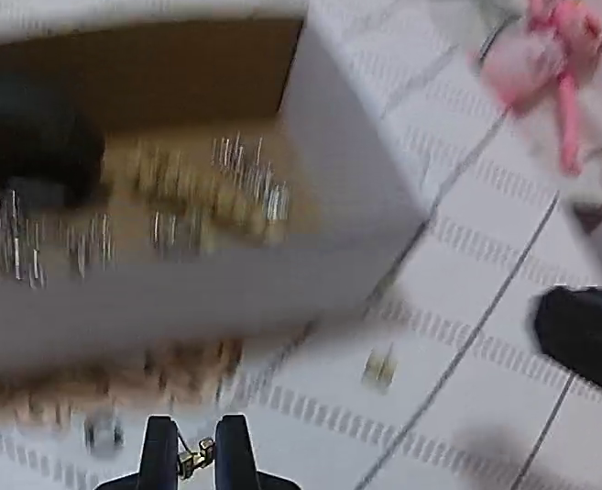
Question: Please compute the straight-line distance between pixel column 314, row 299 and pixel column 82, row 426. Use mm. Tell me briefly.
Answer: Close to 101 mm.

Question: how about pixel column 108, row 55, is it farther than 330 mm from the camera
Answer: no

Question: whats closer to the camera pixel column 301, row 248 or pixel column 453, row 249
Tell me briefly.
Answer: Pixel column 301, row 248, by the look of it.

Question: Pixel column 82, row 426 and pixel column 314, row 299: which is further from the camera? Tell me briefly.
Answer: The more distant is pixel column 314, row 299.

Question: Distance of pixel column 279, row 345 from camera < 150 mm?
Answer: no

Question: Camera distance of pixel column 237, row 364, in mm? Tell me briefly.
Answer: It's 218 mm away.

